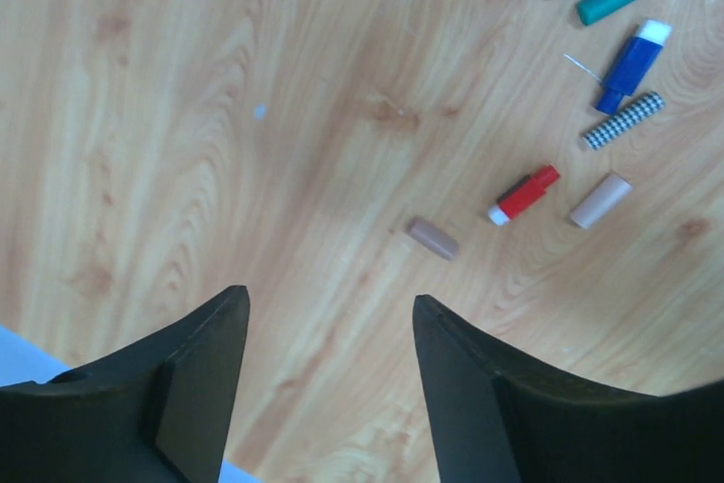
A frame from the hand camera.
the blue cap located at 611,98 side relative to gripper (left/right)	right
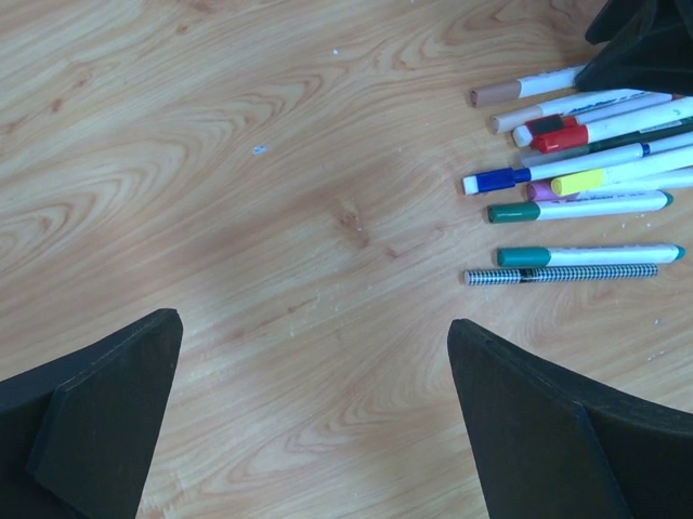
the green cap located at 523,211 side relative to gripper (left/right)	right
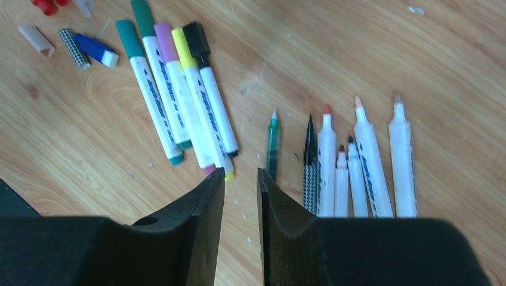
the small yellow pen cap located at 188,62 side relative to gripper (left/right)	left
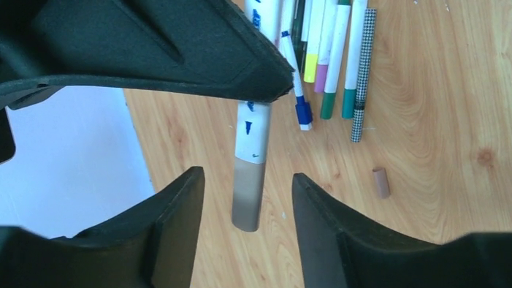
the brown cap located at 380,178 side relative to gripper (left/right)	right
